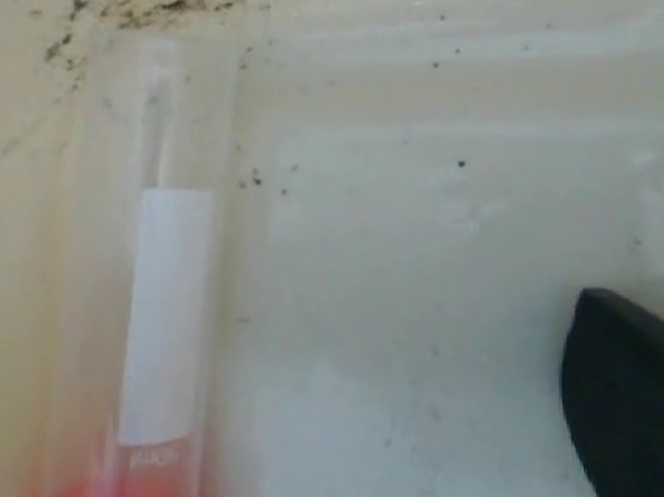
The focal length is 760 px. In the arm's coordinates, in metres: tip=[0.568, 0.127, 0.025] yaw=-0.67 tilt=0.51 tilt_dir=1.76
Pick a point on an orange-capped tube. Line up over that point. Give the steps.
Orange-capped tube: at (156, 317)
Where the gripper would land: (305, 316)
Error right in the picture ≈ -0.020 m
Error up in the picture ≈ 0.002 m
Picture right, in the arm's axes = (cos(yaw), sin(yaw)) = (cos(-0.67), sin(-0.67)) = (0.784, -0.621)
Picture up, in the arm's axes = (-sin(yaw), cos(yaw)) = (0.621, 0.784)
Move = error right * picture right + error up * picture up = -0.020 * (0.784, -0.621) + 0.002 * (0.621, 0.784) = (-0.014, 0.014) m
Goal = tip + move = (0.568, 0.127) + (-0.014, 0.014) = (0.554, 0.141) m
Length of the move = sqrt((-0.014)^2 + 0.014^2) = 0.01980 m
Lined up before moving (within 0.02 m)? 0.01980 < 0.02, so yes
